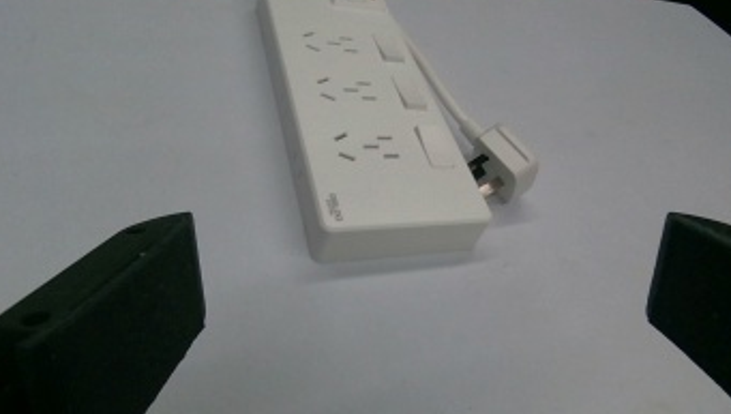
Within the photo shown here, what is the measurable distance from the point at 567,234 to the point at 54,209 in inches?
9.97

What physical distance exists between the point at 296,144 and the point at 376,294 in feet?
0.270

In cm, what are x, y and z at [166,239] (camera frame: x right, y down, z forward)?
(-3.3, 0.5, 7.9)

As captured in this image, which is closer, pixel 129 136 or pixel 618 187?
pixel 129 136

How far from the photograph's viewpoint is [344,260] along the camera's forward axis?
0.214 metres

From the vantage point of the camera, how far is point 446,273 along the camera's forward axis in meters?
0.225

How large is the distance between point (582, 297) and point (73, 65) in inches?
11.54

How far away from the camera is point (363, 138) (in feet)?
0.776

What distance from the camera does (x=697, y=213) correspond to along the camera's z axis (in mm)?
309

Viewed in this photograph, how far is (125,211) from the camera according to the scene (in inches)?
8.13

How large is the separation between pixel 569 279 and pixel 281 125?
0.580 ft

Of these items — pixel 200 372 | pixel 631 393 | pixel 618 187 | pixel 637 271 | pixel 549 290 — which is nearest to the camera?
pixel 200 372

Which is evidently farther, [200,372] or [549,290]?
[549,290]

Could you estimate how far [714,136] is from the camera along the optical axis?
388 millimetres

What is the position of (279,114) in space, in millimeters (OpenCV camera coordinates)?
(-47, -51, 265)

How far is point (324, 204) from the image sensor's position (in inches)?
8.02

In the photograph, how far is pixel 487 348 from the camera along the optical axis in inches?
8.01

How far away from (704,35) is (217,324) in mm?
648

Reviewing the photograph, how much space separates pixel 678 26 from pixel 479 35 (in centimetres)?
32.7

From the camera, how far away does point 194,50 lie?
28.7 cm

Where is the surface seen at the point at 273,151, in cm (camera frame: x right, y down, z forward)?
(-4.8, -2.9, 24.9)

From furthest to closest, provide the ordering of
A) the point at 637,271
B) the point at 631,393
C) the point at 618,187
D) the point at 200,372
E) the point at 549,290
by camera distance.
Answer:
1. the point at 618,187
2. the point at 637,271
3. the point at 549,290
4. the point at 631,393
5. the point at 200,372
